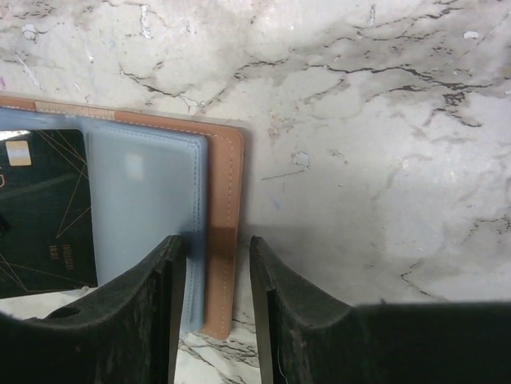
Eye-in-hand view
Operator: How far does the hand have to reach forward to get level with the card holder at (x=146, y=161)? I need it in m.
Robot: Approximately 0.024 m
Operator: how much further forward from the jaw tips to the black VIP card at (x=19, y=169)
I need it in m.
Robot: Approximately 0.031 m
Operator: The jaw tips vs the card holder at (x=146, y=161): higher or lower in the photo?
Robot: Lower
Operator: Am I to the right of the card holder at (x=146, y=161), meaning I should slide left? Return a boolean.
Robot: True
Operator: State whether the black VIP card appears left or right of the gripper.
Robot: Left
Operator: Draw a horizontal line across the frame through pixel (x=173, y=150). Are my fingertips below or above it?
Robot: Below
